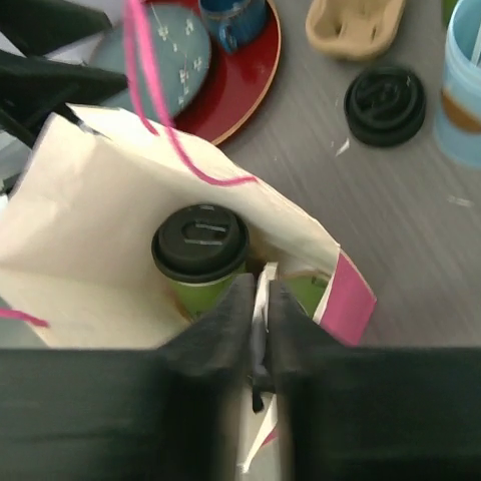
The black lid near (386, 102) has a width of 8.5 centimetres.
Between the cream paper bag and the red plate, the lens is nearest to the cream paper bag.
